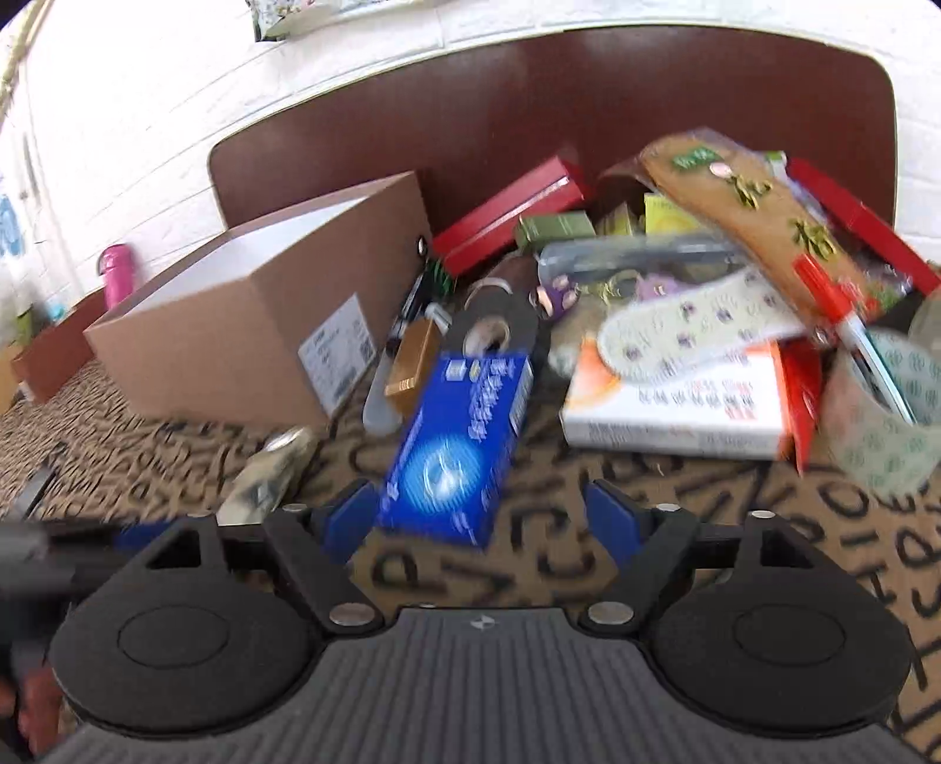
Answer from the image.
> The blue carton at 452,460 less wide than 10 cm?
yes
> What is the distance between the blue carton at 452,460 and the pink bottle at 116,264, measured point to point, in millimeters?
about 808 mm
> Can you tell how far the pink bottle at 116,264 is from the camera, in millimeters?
about 585 mm
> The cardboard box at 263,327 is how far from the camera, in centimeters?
about 23.8 cm
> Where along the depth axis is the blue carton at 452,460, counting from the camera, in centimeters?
about 20.9 cm
